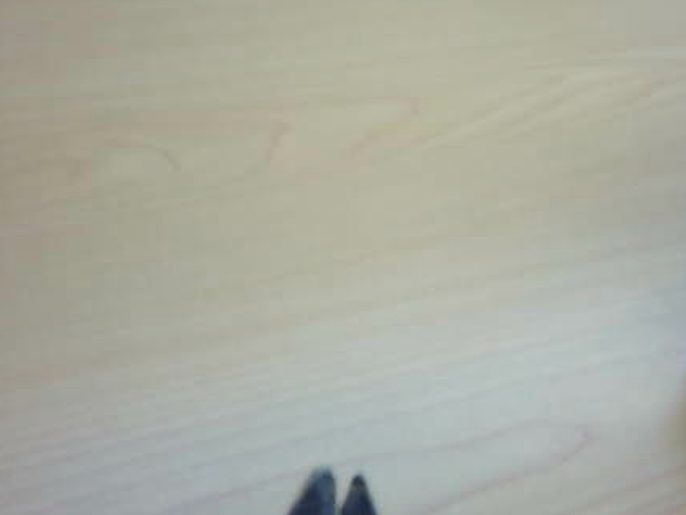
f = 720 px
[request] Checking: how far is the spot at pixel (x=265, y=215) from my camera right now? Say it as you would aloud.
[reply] Thirty-two centimetres.
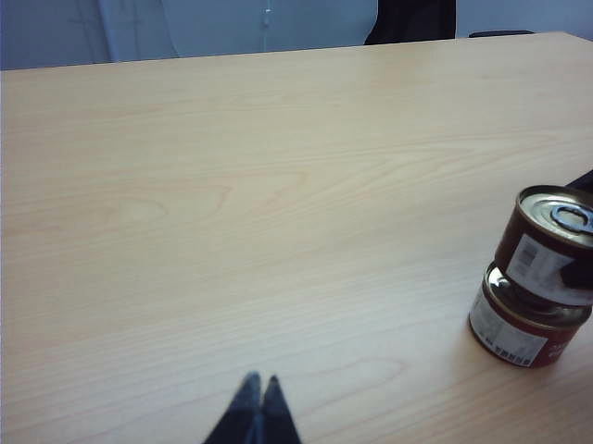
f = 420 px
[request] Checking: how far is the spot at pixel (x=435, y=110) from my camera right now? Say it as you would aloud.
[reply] Fifty-two centimetres.
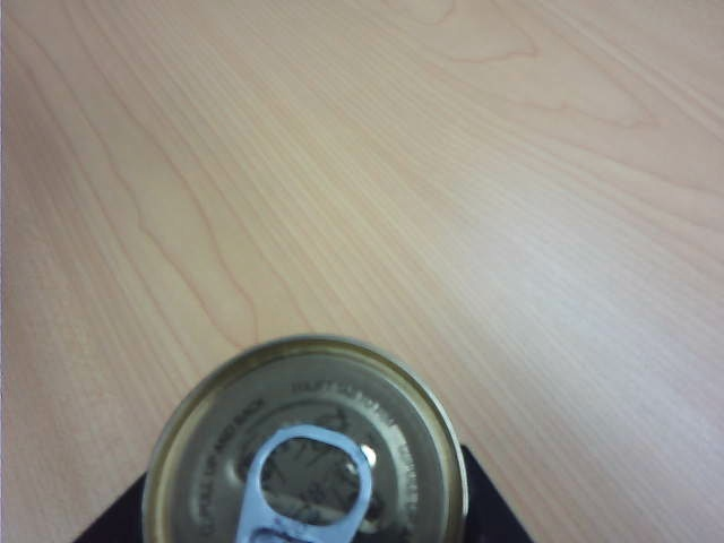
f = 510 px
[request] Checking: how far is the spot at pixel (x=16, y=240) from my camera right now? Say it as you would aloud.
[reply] Twenty-three centimetres.
